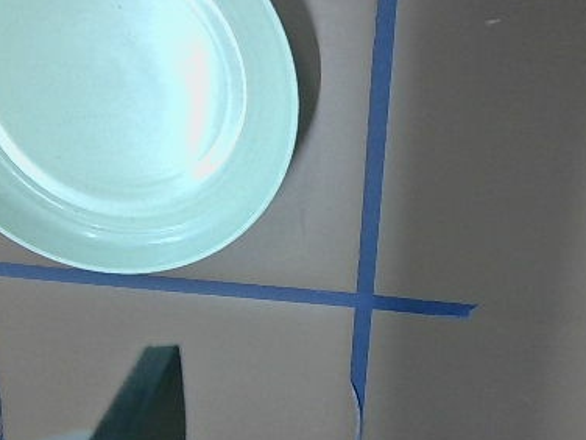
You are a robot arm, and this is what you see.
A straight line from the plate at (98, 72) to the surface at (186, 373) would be 195 millimetres long.
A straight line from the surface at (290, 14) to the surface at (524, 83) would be 119 millimetres long.
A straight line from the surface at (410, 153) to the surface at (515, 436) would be 199 millimetres long.
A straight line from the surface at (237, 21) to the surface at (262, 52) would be 18 millimetres long.
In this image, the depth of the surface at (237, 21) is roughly 342 millimetres.
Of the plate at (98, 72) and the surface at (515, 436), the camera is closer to the plate at (98, 72).
